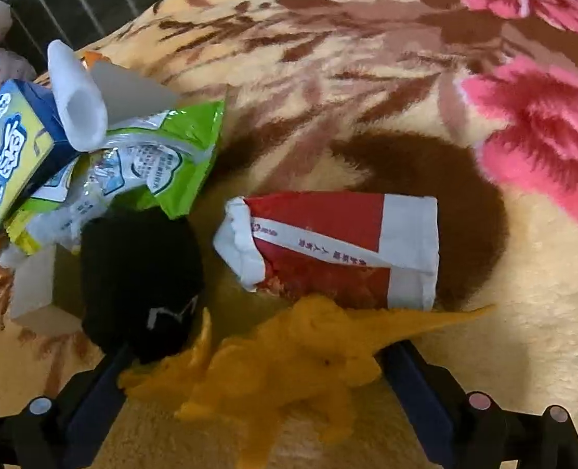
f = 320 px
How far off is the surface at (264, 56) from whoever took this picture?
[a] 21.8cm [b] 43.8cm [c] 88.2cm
[a] 21.8cm
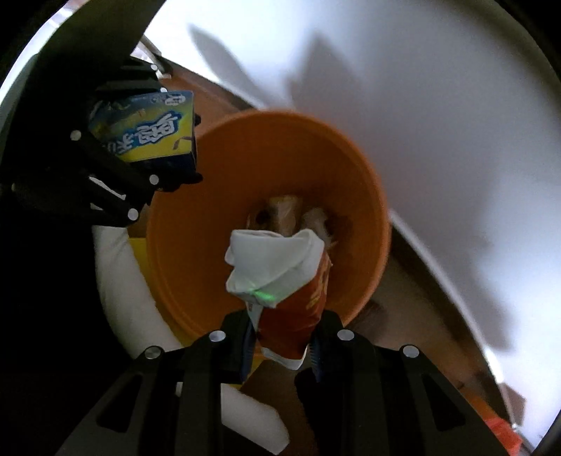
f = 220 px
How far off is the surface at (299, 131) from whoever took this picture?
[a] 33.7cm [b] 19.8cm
[b] 19.8cm
